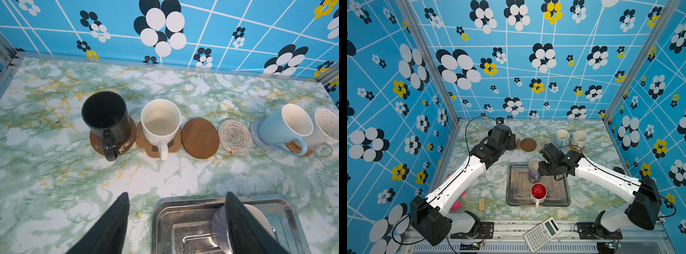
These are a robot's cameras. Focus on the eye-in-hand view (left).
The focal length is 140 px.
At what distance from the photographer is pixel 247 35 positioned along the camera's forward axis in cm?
44.6

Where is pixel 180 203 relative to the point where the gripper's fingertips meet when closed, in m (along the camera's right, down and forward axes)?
(0.023, 0.114, 0.231)

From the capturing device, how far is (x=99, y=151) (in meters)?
0.344

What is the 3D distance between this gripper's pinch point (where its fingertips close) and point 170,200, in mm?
262

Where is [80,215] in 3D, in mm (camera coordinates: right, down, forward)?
(-178, 166, 304)

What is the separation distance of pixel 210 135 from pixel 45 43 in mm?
565

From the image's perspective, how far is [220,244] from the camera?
301 millimetres

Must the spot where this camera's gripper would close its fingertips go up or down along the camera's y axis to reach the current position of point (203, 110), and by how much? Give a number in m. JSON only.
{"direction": "up", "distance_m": 0.095}

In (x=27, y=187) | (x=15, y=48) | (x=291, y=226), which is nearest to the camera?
(x=27, y=187)

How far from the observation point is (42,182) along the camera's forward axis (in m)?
0.316

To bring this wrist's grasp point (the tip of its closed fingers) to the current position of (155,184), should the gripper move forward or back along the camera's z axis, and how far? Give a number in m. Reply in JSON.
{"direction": "forward", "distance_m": 0.246}

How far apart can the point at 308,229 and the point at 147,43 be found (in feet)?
2.130

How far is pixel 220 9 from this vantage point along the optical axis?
0.379 meters

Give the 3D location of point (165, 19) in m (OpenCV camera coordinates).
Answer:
(-0.010, -0.290, 0.396)

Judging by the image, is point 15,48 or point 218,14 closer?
point 218,14

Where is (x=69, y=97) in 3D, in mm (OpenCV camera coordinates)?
(-274, -78, 397)

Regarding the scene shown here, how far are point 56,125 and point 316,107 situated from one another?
33.64 inches

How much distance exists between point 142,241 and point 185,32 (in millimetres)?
520

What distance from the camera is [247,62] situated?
0.539m

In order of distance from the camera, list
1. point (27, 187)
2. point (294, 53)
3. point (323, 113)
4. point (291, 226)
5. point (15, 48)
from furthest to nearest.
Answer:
point (294, 53) > point (15, 48) > point (323, 113) > point (291, 226) > point (27, 187)

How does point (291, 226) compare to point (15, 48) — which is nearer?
point (291, 226)

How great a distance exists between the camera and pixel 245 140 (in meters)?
0.412

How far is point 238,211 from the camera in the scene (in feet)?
0.253

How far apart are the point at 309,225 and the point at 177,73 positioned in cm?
52.8

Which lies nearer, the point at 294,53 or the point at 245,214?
the point at 245,214

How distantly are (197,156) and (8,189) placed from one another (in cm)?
40.4

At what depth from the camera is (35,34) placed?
1.366 ft
